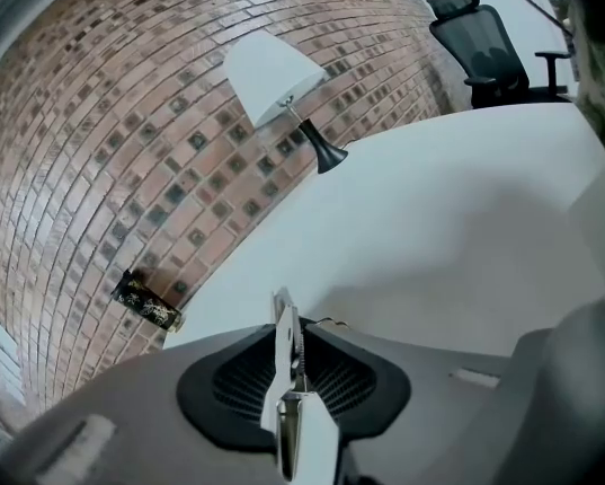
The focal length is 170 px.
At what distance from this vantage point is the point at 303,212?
1.099ft

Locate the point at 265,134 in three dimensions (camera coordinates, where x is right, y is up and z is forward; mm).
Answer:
(-101, 309, 433)

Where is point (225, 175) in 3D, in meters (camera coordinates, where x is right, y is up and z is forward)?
(-0.204, 0.183, 0.414)

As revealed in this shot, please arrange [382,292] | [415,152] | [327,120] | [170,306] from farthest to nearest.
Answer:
1. [327,120]
2. [170,306]
3. [415,152]
4. [382,292]

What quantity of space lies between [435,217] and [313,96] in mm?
566

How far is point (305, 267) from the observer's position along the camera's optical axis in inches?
8.23

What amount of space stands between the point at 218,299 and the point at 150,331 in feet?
1.196

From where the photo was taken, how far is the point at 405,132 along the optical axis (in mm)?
292

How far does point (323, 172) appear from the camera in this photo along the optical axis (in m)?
0.427

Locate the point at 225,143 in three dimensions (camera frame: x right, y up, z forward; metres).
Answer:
(-0.201, 0.267, 0.393)

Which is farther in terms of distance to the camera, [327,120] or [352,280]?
[327,120]

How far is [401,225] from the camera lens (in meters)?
0.158

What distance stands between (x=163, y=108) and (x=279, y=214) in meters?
0.431

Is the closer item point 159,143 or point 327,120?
point 159,143

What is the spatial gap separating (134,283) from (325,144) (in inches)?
23.42

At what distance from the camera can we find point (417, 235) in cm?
13.8

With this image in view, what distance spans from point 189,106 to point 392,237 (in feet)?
1.789

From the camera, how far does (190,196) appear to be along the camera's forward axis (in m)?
0.384

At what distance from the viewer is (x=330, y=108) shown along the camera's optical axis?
19.59 inches

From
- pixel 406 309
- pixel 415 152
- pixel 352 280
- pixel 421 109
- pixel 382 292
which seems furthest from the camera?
pixel 421 109

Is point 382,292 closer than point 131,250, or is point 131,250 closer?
point 382,292

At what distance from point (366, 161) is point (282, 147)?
0.270m

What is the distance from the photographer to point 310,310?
15.7 centimetres
